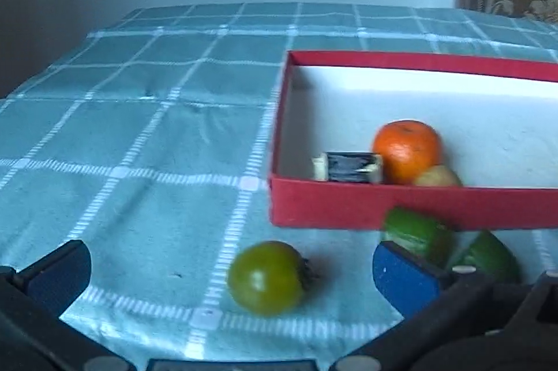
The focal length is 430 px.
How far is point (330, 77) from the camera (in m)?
0.37
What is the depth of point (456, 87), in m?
0.35
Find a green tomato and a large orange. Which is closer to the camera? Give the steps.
Green tomato: at (269, 275), depth ~ 17.0 cm
Large orange: at (407, 145), depth ~ 23.3 cm
Compare the depths: 17.0 < 23.3
Closer to the camera: green tomato
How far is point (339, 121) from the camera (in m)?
0.32
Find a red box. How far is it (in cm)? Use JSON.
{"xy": [516, 127], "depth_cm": 29.6}
